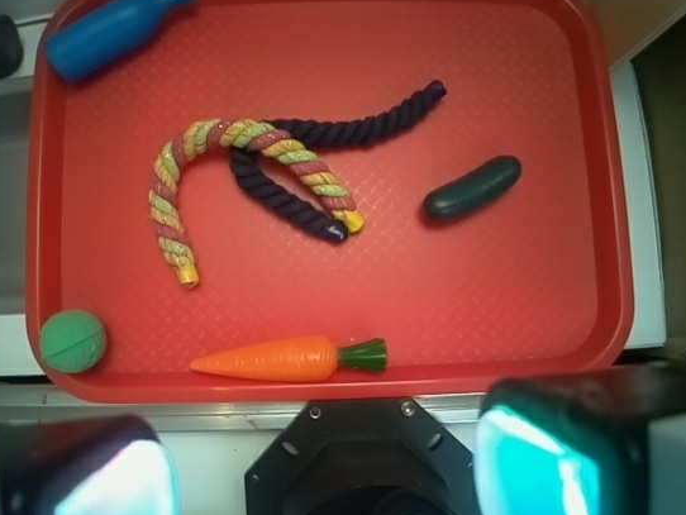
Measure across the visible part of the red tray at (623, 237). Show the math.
Physical span ≈ 40.6 cm
Edges: (28, 193), (623, 193)
Span in pixels = 623 - 28 = 595 px
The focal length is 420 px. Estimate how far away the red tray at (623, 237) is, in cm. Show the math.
Distance = focal length · physical span / span in pixels = 420 · 40.6 / 595 = 28.7 cm
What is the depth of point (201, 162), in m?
0.283
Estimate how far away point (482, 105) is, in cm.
29.2
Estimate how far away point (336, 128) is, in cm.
27.0
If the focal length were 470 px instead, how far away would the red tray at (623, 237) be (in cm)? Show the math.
Distance = focal length · physical span / span in pixels = 470 · 40.6 / 595 = 32.1 cm
